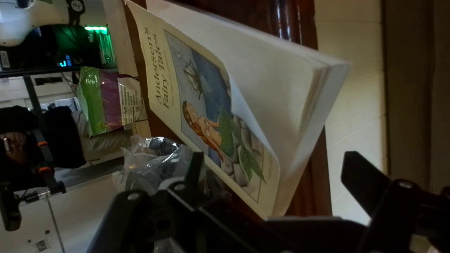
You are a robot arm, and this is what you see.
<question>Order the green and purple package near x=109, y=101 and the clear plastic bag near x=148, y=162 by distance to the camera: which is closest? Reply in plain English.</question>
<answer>The nearer to the camera, of the green and purple package near x=109, y=101 and the clear plastic bag near x=148, y=162, is the clear plastic bag.</answer>
